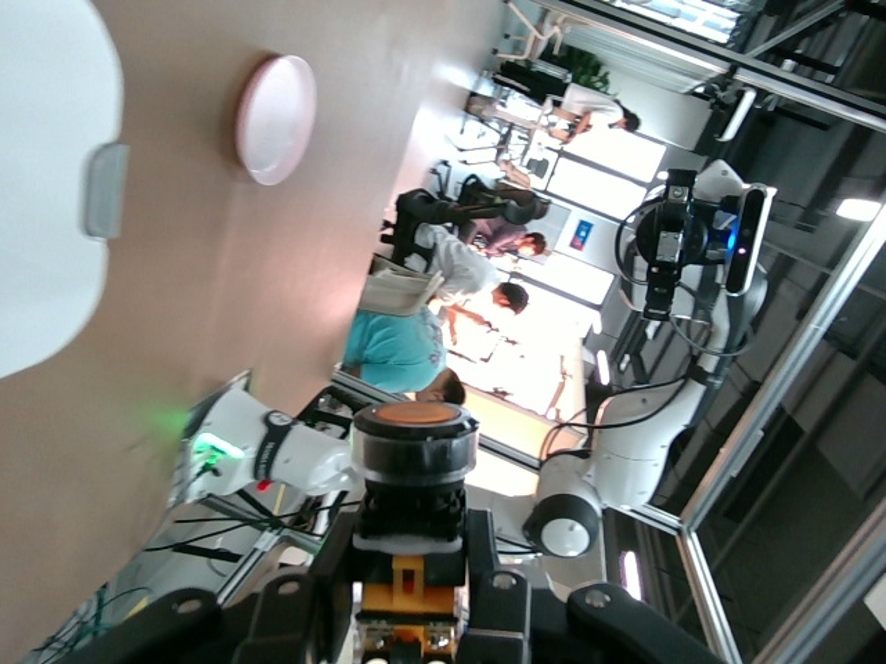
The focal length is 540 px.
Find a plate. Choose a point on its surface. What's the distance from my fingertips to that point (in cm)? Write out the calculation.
Where the fingertips would meet: at (414, 540), depth ≈ 16.4 cm
Plate: at (278, 104), depth ≈ 73.3 cm
Forward = object depth - fingertip depth = 73.3 - 16.4 = 56.9 cm
Right of the fingertips ≈ -22.2 cm
Down from the fingertips ≈ -38.4 cm
Total distance = √(forward² + right² + down²) = √(56.9² + (-22.2)² + (-38.4)²) = 72.1 cm
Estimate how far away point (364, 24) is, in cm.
89.8
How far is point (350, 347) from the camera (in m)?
1.895
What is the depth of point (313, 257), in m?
1.087
